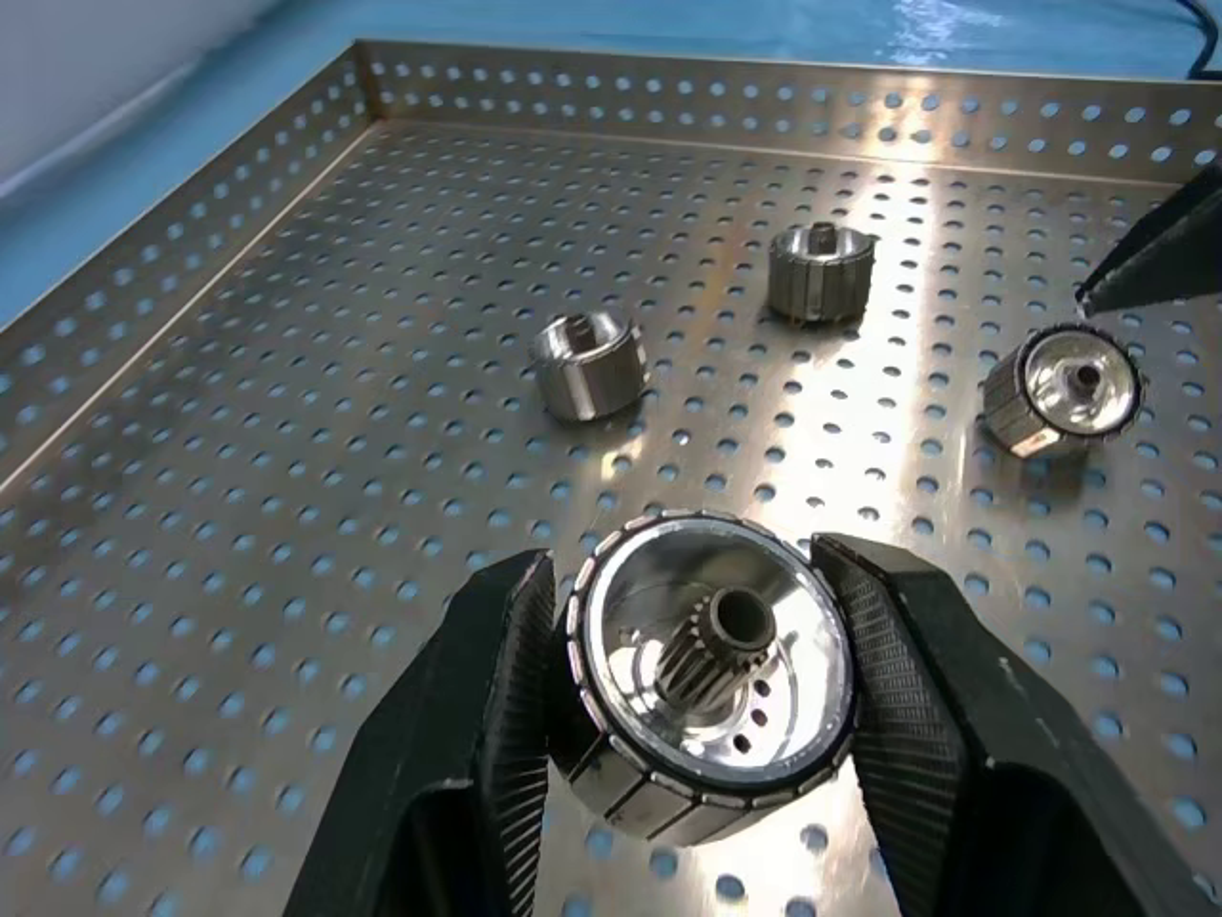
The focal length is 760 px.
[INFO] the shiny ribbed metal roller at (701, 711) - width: 3.5cm.
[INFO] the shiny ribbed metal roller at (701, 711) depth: 8.7cm.
